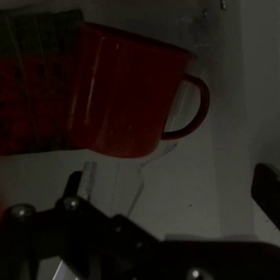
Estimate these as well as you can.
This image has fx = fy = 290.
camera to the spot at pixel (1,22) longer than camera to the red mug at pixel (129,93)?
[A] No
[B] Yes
[B] Yes

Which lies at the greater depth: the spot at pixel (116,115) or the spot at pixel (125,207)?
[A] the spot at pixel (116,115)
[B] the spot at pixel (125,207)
[B] the spot at pixel (125,207)

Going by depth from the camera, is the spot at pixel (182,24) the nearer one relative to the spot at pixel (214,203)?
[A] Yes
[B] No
[A] Yes

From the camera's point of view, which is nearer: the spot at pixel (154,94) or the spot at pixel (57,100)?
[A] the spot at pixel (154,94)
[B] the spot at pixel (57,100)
[A] the spot at pixel (154,94)

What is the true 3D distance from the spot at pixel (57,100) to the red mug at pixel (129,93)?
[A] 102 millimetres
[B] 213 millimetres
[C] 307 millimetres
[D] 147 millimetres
[A] 102 millimetres

